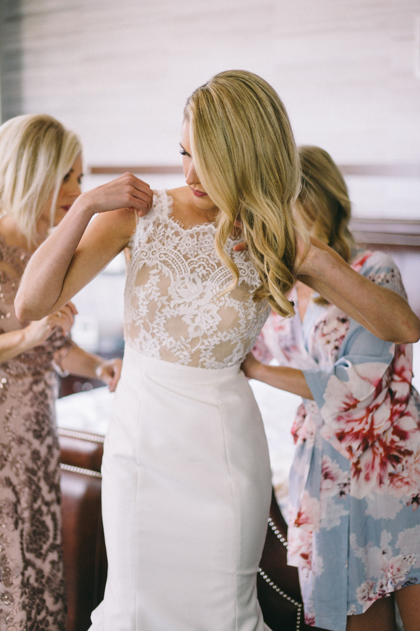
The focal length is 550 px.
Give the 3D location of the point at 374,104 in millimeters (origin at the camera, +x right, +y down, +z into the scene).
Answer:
(838, -1077, 2826)

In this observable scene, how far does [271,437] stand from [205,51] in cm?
232

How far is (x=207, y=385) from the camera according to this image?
1227 mm

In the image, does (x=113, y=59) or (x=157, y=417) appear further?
(x=113, y=59)

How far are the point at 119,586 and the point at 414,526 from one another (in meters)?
0.85

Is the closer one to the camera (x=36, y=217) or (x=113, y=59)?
(x=36, y=217)

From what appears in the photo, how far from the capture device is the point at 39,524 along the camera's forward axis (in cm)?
158

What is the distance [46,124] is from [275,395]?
160 cm

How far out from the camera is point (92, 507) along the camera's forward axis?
5.86 ft

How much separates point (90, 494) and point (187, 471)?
73cm

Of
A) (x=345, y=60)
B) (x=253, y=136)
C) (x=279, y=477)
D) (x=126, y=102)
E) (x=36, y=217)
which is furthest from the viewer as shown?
(x=126, y=102)

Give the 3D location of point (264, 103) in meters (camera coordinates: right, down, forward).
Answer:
(0.11, -0.41, 1.07)

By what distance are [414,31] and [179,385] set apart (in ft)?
7.80

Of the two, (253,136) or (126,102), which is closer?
(253,136)

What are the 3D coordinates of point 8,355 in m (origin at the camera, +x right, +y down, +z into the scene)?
(-0.54, 0.11, 1.49)

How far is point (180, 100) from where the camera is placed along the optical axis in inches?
137

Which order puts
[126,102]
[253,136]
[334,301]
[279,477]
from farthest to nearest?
1. [126,102]
2. [279,477]
3. [334,301]
4. [253,136]

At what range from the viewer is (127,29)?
358 cm

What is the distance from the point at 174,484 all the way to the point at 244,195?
0.63m

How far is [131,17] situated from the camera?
140 inches

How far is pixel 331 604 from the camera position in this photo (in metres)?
1.56

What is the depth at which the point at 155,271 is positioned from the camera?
115cm

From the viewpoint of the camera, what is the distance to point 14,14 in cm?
398
